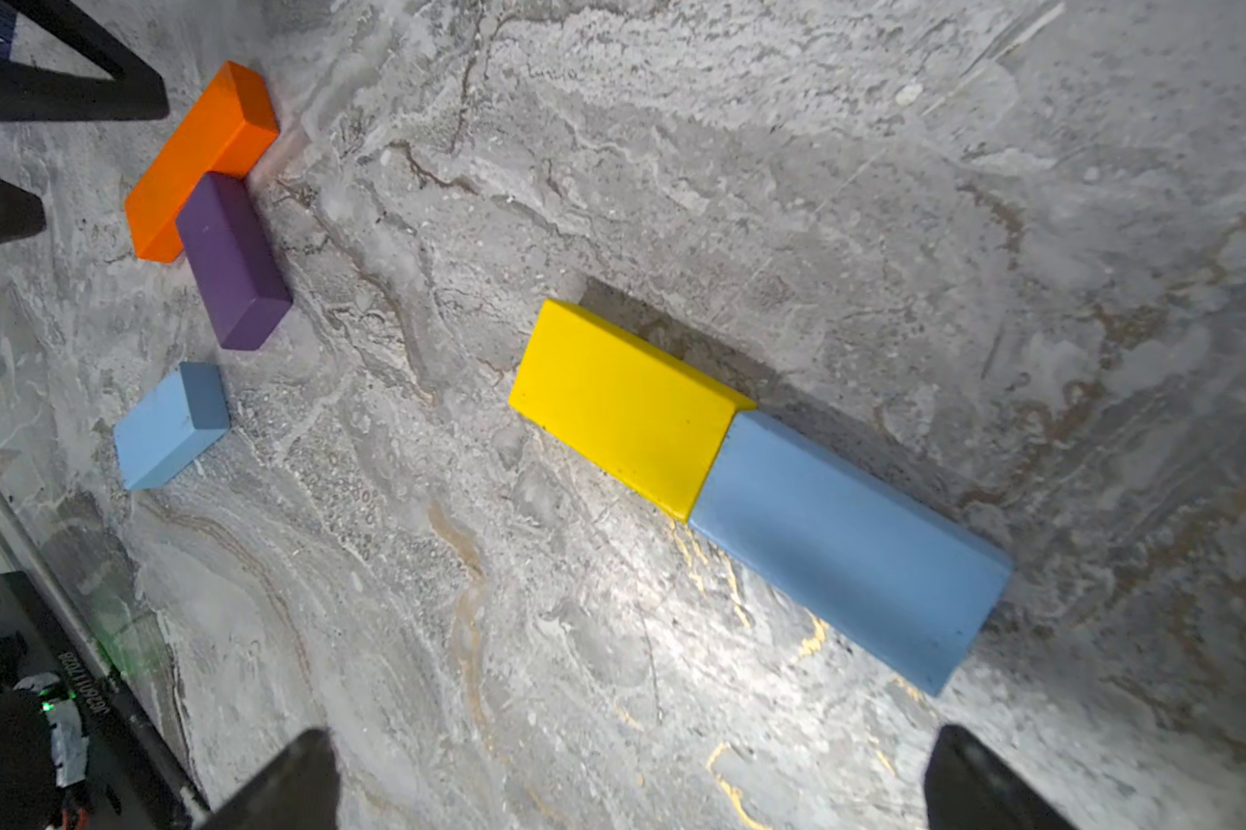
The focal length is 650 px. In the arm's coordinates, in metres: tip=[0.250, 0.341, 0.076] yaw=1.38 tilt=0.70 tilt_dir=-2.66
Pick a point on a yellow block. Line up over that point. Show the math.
Yellow block: at (624, 406)
Spot straight below the gripper: (774, 642)
Gap right in the picture ≈ -0.032 m
Gap up in the picture ≈ 0.053 m
Picture right, in the arm's axes = (cos(yaw), sin(yaw)) = (cos(1.38), sin(1.38)) = (0.190, 0.982)
Picture up, in the arm's axes = (-sin(yaw), cos(yaw)) = (-0.982, 0.190)
Move = gap right · picture right + gap up · picture up = -0.032 · (0.190, 0.982) + 0.053 · (-0.982, 0.190) = (-0.058, -0.021) m
New position = tip + move = (0.250, 0.341) + (-0.058, -0.021) = (0.192, 0.320) m
Distance to move = √((-0.058)² + (-0.021)²) = 0.062 m
Lined up before the move (within 0.02 m)? 0.062 ≥ 0.02, so no
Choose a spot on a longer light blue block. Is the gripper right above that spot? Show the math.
Longer light blue block: at (843, 550)
Spot straight below the gripper: (774, 642)
Gap right in the picture ≈ 0.020 m
Gap up in the picture ≈ 0.025 m
Picture right, in the arm's axes = (cos(yaw), sin(yaw)) = (cos(1.38), sin(1.38)) = (0.190, 0.982)
Picture up, in the arm's axes = (-sin(yaw), cos(yaw)) = (-0.982, 0.190)
Move = gap right · picture right + gap up · picture up = 0.020 · (0.190, 0.982) + 0.025 · (-0.982, 0.190) = (-0.021, 0.024) m
New position = tip + move = (0.250, 0.341) + (-0.021, 0.024) = (0.229, 0.365) m
Distance to move = √((-0.021)² + 0.024²) = 0.032 m
Lined up (within 0.02 m)? 0.032 ≥ 0.02, so no
